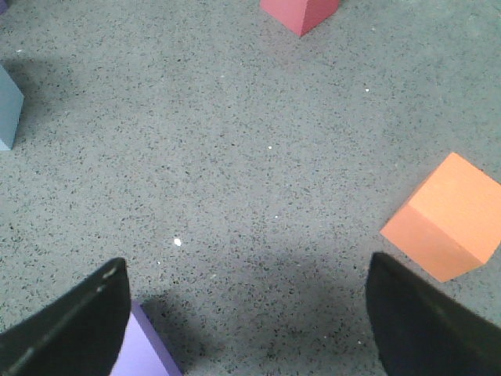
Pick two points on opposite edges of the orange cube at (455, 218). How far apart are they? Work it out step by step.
Real size: about 8.2 cm
Edges: (419, 264), (489, 178)
Size in pixels = sqrt((489 - 419)^2 + (264 - 178)^2) = 111 px
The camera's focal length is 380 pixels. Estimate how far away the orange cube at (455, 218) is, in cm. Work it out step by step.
Distance = focal length * real size / size in pixels = 380 * 8.2 / 111 = 28.1 cm
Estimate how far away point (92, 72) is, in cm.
38.6
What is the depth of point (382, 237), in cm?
32.0
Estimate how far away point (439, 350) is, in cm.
7.8
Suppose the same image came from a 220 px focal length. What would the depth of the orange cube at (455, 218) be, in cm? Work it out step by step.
Distance = focal length * real size / size in pixels = 220 * 8.2 / 111 = 16.3 cm
